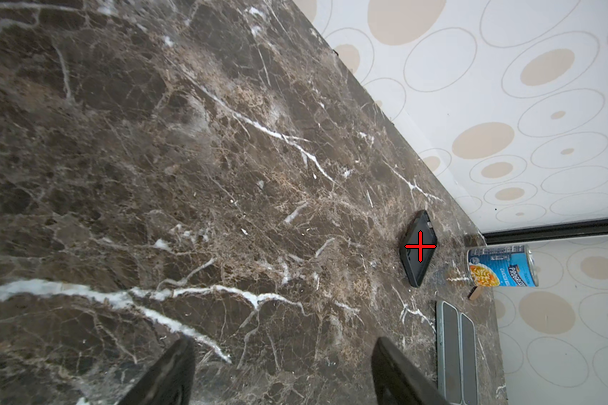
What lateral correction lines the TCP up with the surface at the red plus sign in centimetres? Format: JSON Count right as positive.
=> {"right_cm": 25.4}
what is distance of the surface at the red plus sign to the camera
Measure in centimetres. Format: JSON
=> {"value_cm": 43.5}
